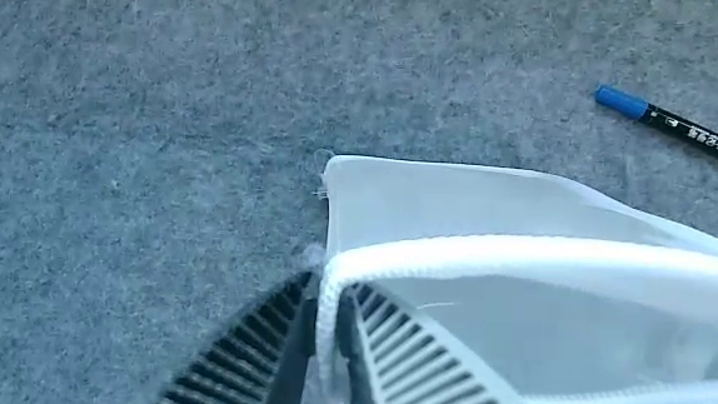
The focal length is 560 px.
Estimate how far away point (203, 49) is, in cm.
32.4
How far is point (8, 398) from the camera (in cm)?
28.8
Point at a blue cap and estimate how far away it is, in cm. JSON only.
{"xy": [628, 105], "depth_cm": 30.0}
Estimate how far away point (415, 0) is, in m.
0.326
